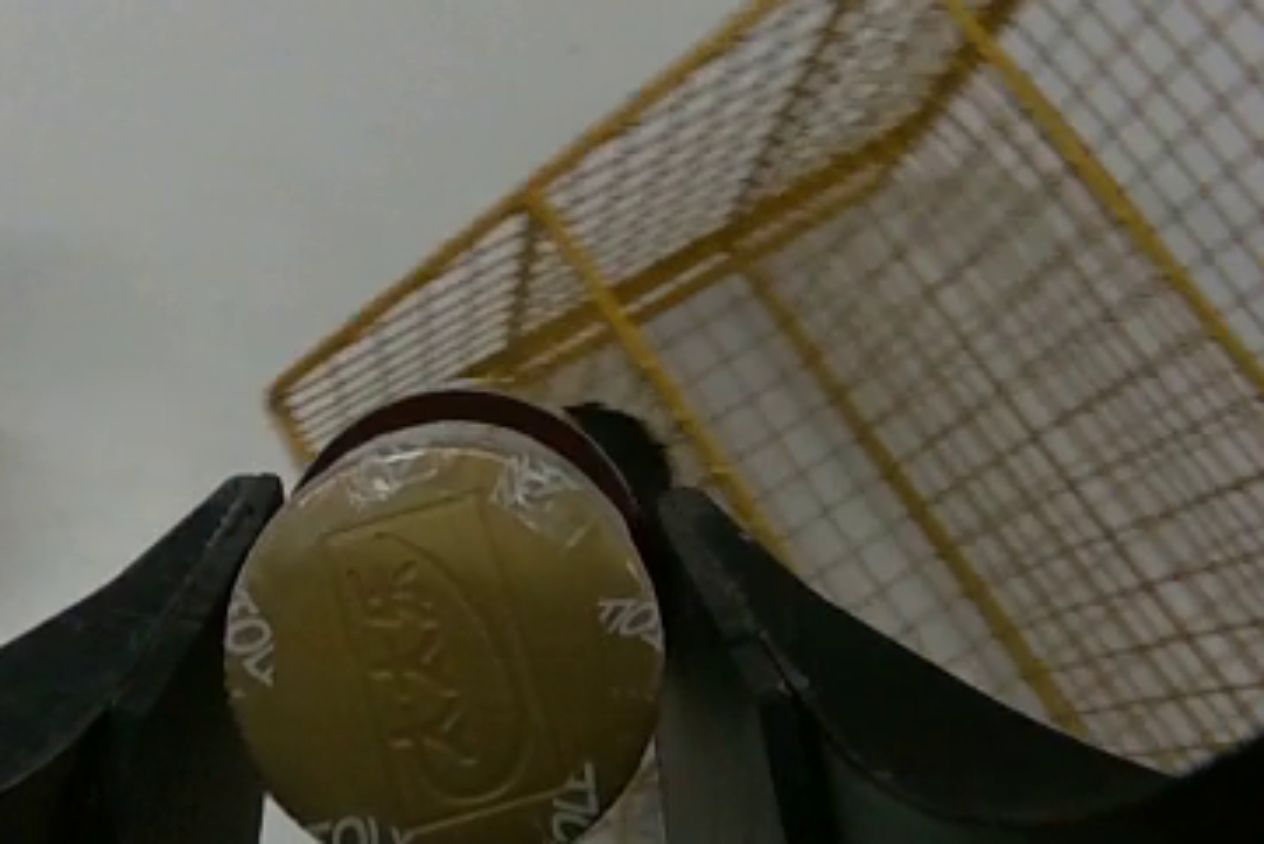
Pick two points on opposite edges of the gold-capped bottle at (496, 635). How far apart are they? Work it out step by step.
Actual size ≈ 2.9 cm
Edge pixels: (225, 635), (663, 635)
Apparent size = 663 − 225 = 438 px
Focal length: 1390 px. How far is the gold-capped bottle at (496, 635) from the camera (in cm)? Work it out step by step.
Distance = focal length × actual size ÷ apparent size = 1390 × 2.9 ÷ 438 = 9.2 cm
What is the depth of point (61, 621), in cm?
10.3
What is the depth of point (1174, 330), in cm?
45.2
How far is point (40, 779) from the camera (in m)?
0.070
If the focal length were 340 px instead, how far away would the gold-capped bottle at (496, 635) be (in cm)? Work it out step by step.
Distance = focal length × actual size ÷ apparent size = 340 × 2.9 ÷ 438 = 2.3 cm
